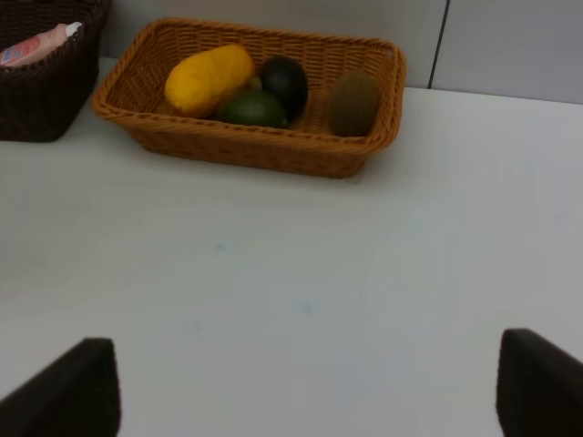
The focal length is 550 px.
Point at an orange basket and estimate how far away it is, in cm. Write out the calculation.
Position in the image: (247, 150)
Edges: (102, 81), (401, 113)
Apparent size = √((401 − 102)² + (113 − 81)²) = 301 px
True size ≈ 29.9 cm
Depth = focal length × true size ÷ apparent size = 550 × 29.9 ÷ 301 = 54.6 cm
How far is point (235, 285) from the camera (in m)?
0.461
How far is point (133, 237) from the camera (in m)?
0.499
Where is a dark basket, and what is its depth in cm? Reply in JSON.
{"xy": [46, 99], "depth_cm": 54.6}
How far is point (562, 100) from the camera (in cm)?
65.7
